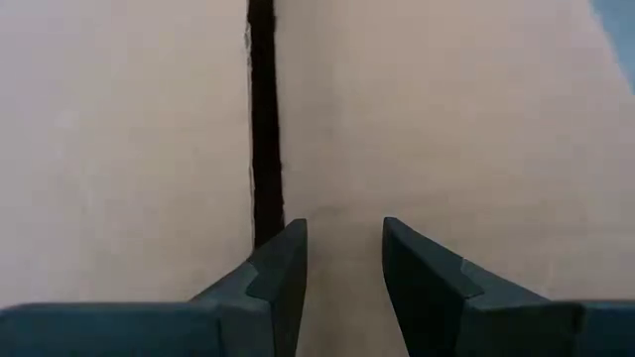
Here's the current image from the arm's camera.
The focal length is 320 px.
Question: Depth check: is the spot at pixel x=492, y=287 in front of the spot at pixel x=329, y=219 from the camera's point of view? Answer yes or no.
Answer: yes

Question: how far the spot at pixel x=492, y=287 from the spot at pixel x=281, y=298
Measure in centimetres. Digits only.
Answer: 4.1

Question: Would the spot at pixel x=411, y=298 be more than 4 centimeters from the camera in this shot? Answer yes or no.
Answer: yes

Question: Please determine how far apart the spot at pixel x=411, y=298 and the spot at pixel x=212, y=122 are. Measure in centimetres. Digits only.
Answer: 10.8

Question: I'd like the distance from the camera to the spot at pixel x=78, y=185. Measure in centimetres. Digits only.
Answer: 13.5

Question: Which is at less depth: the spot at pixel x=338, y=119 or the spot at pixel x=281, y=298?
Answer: spot at pixel x=281, y=298

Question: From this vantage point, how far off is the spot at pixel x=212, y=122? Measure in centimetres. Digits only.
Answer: 14.1

